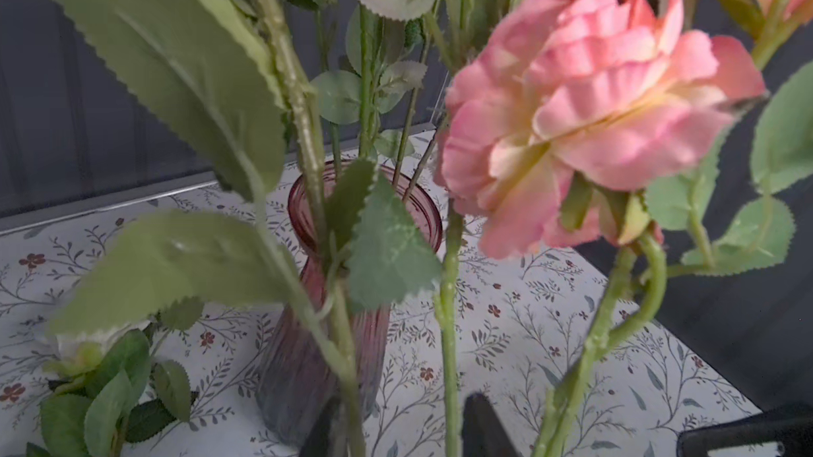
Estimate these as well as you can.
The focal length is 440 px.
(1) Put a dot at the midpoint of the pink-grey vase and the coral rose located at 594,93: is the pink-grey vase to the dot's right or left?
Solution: Left
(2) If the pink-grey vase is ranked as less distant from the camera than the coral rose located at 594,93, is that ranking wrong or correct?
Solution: Wrong
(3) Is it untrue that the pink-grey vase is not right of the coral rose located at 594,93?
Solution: No
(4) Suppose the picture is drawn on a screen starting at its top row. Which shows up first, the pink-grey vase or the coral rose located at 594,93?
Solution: The coral rose
